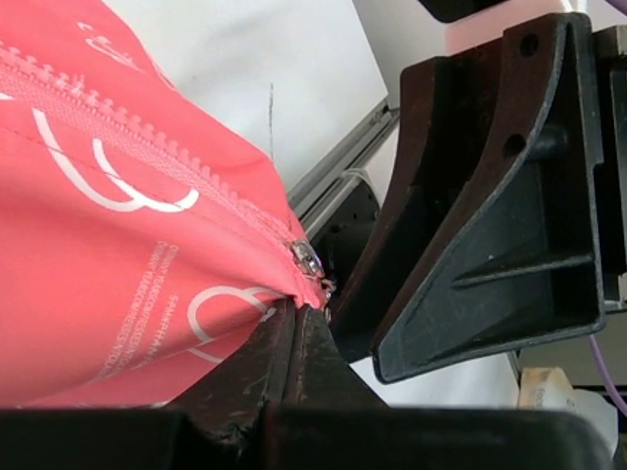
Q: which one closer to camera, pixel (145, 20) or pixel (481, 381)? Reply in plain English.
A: It's pixel (145, 20).
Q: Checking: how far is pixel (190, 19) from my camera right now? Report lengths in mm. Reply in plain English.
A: I'd say 427 mm.
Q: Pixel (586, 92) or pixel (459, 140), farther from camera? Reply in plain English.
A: I think pixel (459, 140).
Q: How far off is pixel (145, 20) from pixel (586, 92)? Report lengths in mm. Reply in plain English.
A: Close to 311 mm.
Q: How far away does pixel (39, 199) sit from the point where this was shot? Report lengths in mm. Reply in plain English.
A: Pixel (39, 199) sits about 151 mm away.
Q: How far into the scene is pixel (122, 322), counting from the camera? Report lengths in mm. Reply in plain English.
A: It's 154 mm away.
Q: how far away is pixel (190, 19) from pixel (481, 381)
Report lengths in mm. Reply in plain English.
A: It comes to 596 mm.
